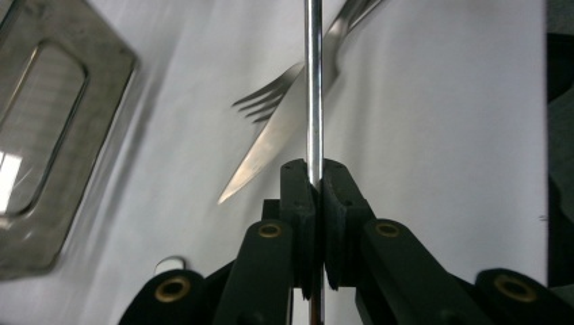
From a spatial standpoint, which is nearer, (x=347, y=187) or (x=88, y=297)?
(x=347, y=187)

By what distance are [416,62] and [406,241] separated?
151 millimetres

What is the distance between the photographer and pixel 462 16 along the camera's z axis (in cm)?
18.9

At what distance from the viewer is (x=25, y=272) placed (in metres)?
0.151

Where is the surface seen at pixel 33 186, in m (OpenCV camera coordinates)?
(-0.125, 0.011, 0.144)

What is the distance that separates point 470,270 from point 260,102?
149mm

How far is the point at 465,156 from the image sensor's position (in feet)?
0.542

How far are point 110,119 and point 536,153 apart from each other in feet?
0.830

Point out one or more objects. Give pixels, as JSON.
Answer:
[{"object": "thin steel rod", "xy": [312, 81]}]

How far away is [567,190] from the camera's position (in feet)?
0.668

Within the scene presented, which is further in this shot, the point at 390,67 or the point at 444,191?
the point at 390,67

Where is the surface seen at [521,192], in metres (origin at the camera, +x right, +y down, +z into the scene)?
(0.127, 0.016, 0.157)

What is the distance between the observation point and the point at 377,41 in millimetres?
189

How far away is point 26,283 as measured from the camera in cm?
16.8

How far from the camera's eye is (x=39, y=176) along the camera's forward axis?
0.479 feet

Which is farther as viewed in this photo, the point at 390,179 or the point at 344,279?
the point at 390,179

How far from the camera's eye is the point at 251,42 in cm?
19.7
